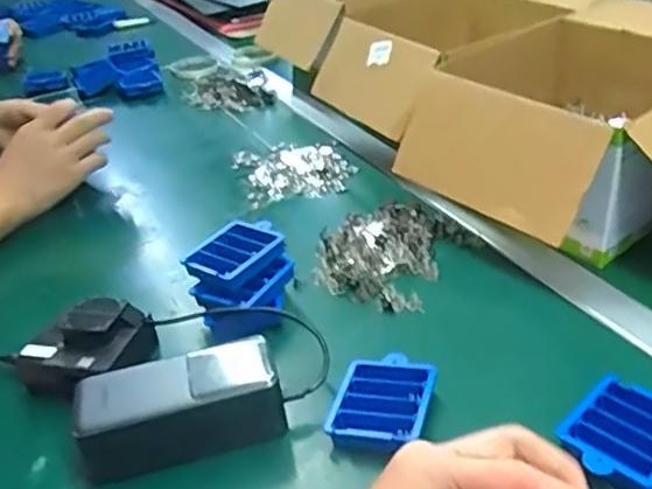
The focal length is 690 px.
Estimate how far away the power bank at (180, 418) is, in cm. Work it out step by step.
Edges: (73, 435), (279, 384)
True span ~ 14.3 cm
Span in the image = sqrt((279 - 73)**2 + (435 - 384)**2) = 212 px
Depth = focal length * true span / span in the image = 690 * 14.3 / 212 = 46.5 cm
